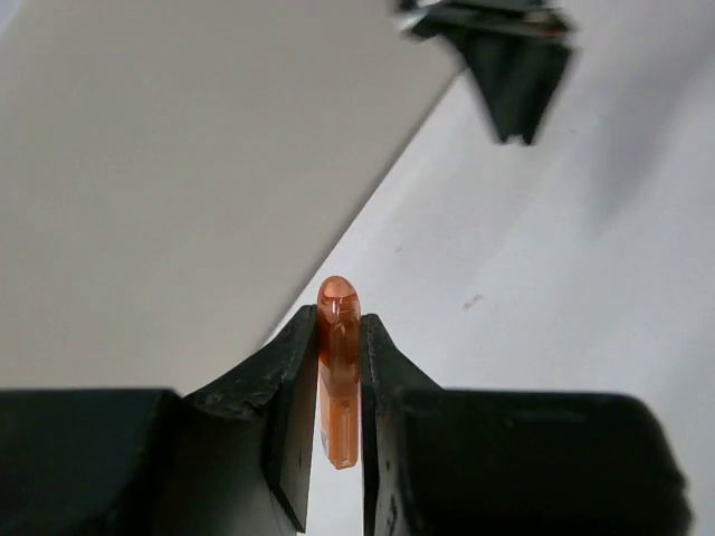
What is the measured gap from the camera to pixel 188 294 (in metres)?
0.647

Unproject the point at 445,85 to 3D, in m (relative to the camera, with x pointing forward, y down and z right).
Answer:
(0.805, -0.344, 0.162)

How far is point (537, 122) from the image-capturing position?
1.232ft

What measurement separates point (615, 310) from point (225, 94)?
0.545 meters

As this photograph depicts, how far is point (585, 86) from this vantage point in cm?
57.8

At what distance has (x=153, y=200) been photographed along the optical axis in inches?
23.11

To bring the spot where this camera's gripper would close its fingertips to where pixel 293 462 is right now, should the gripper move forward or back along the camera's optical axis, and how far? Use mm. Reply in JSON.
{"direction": "back", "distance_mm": 67}

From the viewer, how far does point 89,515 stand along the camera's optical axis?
0.094 ft

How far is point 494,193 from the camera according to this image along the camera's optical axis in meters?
0.581

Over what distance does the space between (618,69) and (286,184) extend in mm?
481

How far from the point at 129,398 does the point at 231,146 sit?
2.110 ft

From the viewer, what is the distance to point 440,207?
2.089 feet

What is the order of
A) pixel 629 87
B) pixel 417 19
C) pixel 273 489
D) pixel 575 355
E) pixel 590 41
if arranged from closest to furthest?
pixel 273 489
pixel 417 19
pixel 575 355
pixel 629 87
pixel 590 41

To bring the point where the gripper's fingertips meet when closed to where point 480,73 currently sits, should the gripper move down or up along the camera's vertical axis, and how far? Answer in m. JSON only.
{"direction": "up", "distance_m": 0.169}

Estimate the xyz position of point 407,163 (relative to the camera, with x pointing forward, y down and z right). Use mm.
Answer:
(749, -185, 85)

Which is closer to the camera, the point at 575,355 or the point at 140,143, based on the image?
the point at 575,355

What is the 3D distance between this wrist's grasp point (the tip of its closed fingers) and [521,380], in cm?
33.6

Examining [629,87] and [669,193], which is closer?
[669,193]

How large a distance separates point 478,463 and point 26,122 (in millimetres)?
625

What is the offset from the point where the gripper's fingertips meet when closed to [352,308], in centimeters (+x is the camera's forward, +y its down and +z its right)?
(-1.3, -0.5, 0.4)

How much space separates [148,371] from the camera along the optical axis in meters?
0.642

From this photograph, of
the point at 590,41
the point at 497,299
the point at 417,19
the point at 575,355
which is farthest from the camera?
the point at 590,41

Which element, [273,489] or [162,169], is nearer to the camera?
[273,489]

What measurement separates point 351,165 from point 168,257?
1.083ft

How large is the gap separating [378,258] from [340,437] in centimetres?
52.8

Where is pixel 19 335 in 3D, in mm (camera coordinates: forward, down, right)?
(538, 79, -419)

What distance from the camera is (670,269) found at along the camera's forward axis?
392 millimetres
